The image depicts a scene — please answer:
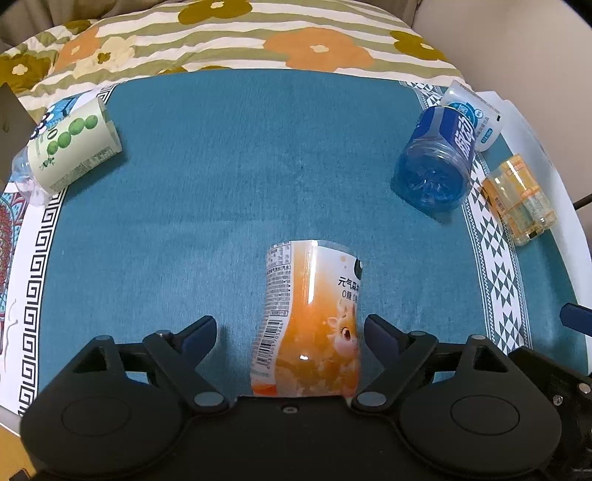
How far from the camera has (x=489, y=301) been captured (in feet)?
0.661

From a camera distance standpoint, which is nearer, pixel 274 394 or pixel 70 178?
pixel 274 394

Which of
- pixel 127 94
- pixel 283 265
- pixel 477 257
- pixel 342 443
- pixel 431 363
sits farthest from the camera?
pixel 127 94

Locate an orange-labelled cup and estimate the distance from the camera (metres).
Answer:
(309, 318), 0.129 metres

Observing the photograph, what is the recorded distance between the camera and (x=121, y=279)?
182mm

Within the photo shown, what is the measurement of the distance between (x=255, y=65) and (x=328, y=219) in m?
0.557

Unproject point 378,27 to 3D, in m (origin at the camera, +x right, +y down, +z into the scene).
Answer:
(0.312, -0.811, 0.684)

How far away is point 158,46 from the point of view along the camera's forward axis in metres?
0.578

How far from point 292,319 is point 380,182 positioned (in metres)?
0.158

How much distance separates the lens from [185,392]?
6.3cm

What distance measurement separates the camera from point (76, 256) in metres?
0.184

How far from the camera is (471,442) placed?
39 mm

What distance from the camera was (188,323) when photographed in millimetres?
178

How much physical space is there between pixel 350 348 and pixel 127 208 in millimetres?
201

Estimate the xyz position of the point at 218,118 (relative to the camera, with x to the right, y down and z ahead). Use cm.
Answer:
(-7.0, -13.6, 24.0)

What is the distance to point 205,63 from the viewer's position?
543mm

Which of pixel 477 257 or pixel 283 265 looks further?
pixel 477 257

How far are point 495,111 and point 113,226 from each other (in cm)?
40.0
